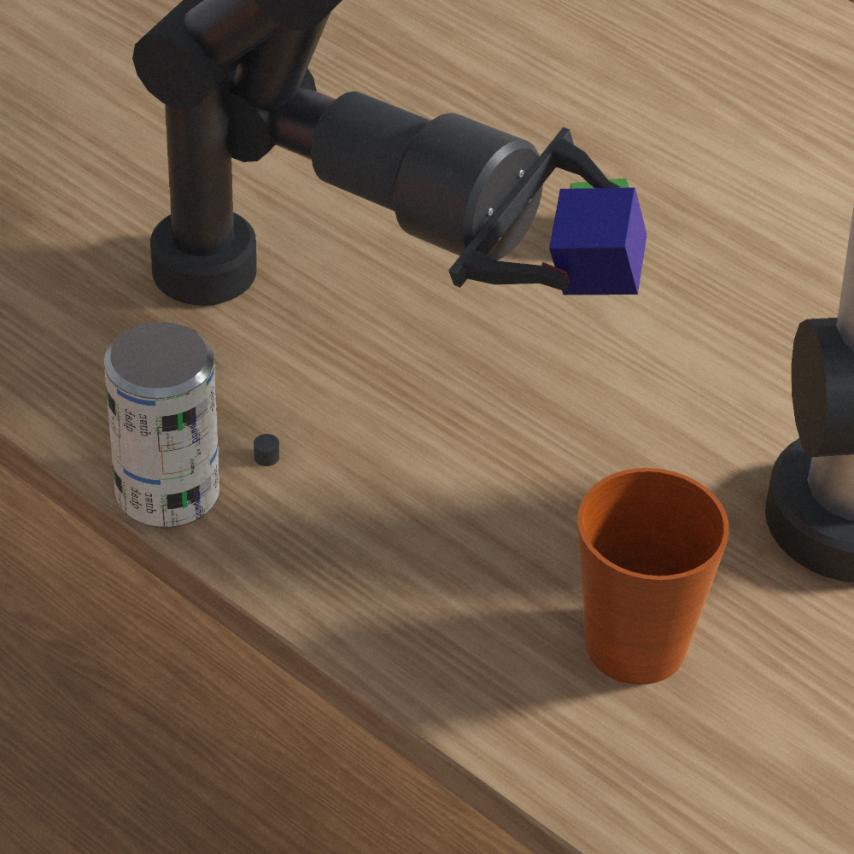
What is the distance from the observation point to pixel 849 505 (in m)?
1.506

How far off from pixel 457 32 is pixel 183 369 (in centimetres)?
55.4

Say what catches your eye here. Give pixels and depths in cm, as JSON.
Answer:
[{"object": "can", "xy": [163, 424], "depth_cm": 146.9}, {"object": "cap", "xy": [266, 450], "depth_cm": 157.1}]

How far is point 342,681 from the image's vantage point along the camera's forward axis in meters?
1.457

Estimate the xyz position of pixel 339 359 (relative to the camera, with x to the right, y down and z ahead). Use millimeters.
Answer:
(-59, -46, 1652)

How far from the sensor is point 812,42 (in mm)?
1921

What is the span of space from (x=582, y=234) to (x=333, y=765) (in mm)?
1097

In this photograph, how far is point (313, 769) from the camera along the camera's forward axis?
8.040ft

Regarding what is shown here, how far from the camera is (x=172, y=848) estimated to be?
7.805 ft

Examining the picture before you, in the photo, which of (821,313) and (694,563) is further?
(821,313)

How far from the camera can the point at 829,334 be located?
56.82 inches

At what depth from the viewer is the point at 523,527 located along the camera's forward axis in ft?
5.082

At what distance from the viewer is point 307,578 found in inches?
59.57

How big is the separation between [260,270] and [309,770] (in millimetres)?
865

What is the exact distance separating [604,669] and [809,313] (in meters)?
0.361

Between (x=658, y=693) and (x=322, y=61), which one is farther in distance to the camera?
(x=322, y=61)

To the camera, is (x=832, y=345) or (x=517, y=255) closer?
(x=832, y=345)

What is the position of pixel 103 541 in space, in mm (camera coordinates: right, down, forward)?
(-350, 124, 2656)
